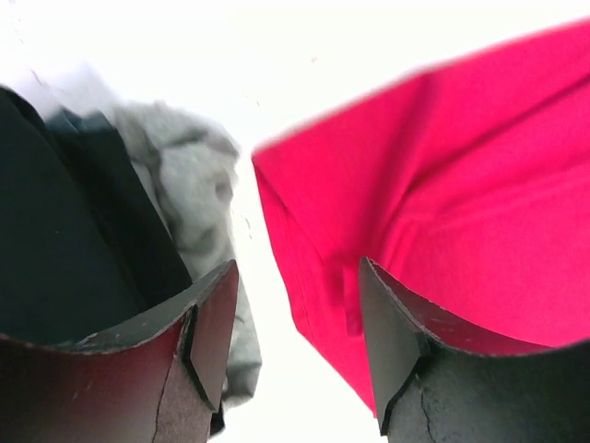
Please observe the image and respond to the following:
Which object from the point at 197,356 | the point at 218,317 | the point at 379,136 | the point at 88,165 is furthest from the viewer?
the point at 379,136

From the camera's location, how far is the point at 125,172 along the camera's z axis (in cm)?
21.8

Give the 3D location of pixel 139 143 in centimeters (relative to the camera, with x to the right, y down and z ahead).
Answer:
(-11.0, -5.5, 24.7)

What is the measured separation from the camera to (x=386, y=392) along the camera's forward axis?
100 millimetres

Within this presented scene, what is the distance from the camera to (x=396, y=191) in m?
0.244

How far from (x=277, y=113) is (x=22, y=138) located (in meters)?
0.146

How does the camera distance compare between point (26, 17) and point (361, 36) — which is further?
point (26, 17)

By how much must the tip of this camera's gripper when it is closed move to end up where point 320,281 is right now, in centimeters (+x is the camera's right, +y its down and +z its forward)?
(1.6, 2.5, 11.6)

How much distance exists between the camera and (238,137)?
253 mm

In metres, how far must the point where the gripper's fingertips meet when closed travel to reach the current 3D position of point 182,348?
0.074

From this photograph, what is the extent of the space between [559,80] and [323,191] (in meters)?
0.160

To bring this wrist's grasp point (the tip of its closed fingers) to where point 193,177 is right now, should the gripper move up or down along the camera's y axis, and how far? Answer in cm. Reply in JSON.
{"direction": "up", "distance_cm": 4.7}

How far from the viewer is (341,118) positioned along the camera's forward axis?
24.0 centimetres

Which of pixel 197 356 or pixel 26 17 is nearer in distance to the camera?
pixel 197 356

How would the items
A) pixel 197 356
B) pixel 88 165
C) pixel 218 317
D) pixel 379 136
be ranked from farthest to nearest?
pixel 379 136 > pixel 88 165 > pixel 218 317 > pixel 197 356

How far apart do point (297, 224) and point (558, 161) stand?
176mm

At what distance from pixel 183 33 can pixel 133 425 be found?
247mm

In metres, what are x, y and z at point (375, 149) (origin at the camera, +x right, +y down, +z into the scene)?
(0.050, -0.048, 0.240)

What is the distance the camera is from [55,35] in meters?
0.251

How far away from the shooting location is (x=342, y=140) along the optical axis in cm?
24.2

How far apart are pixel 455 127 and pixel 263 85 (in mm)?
130

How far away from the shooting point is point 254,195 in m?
0.262

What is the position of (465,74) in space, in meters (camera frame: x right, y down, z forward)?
(0.103, -0.093, 0.224)

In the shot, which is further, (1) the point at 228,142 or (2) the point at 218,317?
(1) the point at 228,142

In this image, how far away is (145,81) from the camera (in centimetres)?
25.2

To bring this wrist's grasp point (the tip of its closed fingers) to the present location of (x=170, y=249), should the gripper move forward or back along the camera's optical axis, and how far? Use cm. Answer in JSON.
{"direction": "forward", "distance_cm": 7.0}

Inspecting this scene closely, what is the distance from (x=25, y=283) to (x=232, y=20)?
19.6 cm
